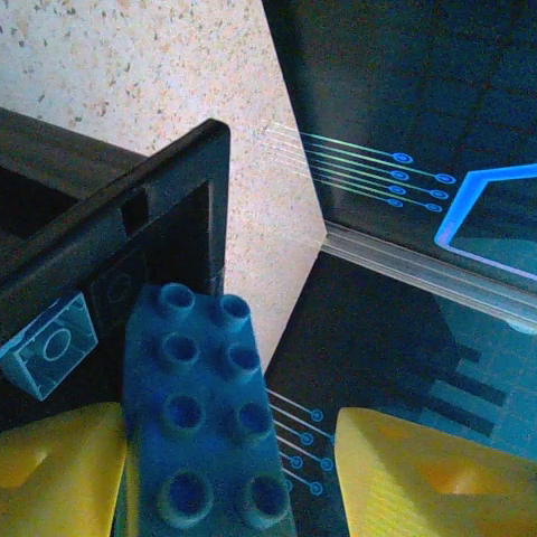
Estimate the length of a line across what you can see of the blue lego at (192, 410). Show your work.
Actual size: about 3.1 cm
Edge pixels: (124, 411), (269, 409)
Size in the image = sqrt((269 - 124)^2 + (411 - 409)^2) = 145 px
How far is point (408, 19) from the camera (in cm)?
23.4
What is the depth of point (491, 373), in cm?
57.9
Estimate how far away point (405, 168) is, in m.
0.394
